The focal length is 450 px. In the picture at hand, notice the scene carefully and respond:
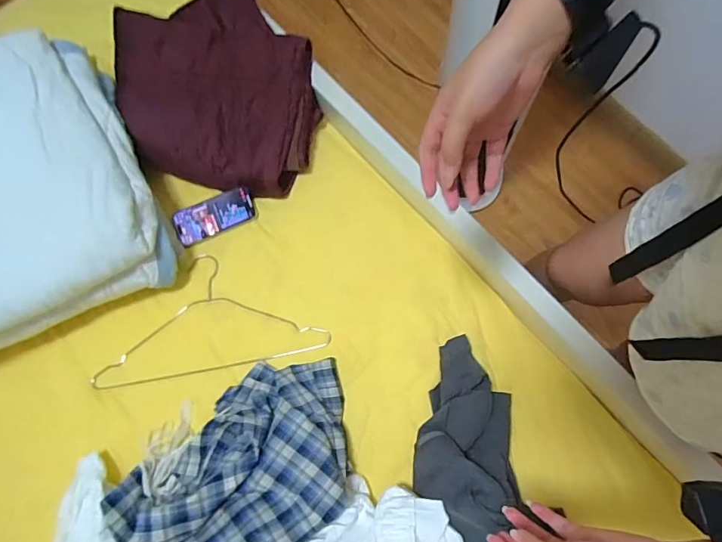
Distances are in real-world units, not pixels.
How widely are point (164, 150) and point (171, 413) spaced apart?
465 millimetres

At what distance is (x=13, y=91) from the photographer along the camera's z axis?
725 millimetres

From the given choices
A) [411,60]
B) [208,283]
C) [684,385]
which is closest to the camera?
[684,385]

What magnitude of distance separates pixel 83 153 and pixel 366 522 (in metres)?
0.681

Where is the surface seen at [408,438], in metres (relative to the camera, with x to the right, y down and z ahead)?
(0.077, 0.269, 0.716)

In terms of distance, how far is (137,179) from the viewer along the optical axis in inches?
29.86

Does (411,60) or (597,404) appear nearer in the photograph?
(597,404)

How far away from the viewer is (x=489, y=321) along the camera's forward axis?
2.491ft

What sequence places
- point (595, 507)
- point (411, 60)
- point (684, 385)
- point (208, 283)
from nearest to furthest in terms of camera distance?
point (684, 385) → point (595, 507) → point (208, 283) → point (411, 60)

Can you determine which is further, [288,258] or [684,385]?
[288,258]

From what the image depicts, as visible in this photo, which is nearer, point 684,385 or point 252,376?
point 684,385

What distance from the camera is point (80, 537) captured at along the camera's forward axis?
686 mm

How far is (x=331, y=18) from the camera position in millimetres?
1753

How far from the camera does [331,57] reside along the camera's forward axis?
1696 millimetres

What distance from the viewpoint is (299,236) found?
2.741ft

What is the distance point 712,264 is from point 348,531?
0.580 meters

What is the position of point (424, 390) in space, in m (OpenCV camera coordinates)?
(0.103, 0.193, 0.719)

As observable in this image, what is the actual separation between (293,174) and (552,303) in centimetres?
53.0

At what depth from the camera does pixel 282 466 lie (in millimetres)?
648

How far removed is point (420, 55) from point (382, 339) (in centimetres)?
135.6

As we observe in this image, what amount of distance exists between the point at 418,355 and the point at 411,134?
3.342 ft

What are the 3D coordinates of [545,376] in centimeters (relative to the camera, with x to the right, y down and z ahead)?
(31.2, 17.7, 73.3)

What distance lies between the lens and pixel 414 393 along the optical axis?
723mm
